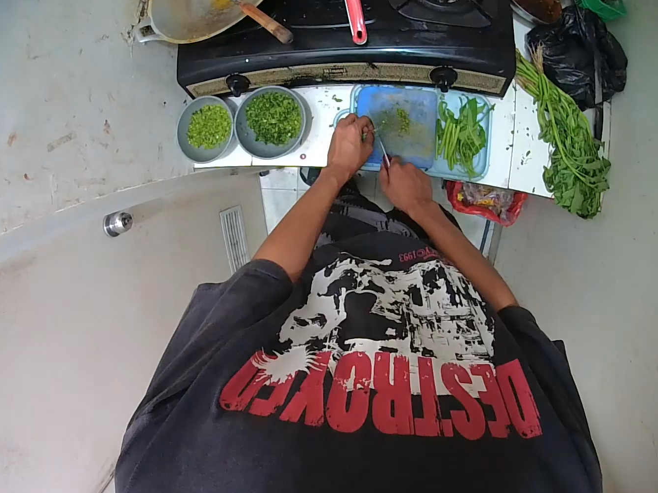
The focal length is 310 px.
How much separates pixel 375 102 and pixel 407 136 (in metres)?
0.10

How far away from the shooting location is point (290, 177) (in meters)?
1.51

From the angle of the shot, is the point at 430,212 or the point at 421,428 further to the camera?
the point at 430,212

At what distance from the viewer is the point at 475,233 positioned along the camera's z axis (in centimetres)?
144.2

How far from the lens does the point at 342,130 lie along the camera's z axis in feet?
1.76

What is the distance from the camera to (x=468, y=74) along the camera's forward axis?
1.569ft

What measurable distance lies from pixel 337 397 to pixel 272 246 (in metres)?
0.25

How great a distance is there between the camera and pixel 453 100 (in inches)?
22.42

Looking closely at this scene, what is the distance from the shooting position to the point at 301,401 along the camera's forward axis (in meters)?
0.21

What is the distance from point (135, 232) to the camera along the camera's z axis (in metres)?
0.72

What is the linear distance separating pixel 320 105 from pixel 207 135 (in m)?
0.28

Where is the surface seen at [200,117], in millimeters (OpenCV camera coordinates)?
(-308, -317, 641)

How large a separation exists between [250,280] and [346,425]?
0.22 m

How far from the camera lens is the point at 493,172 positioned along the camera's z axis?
0.60 metres

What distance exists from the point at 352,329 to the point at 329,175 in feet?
1.04

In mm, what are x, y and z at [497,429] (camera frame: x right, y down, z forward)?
(131, 139, 176)

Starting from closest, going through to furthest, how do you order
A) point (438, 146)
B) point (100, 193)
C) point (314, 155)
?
point (100, 193)
point (438, 146)
point (314, 155)

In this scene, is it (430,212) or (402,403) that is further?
(430,212)

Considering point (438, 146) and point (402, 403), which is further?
point (438, 146)

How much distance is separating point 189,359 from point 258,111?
1.782ft

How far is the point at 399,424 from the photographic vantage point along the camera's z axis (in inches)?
7.32

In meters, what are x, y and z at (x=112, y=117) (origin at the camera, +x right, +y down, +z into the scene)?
(-0.407, -0.256, 0.428)

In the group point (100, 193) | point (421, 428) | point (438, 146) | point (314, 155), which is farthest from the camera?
point (314, 155)
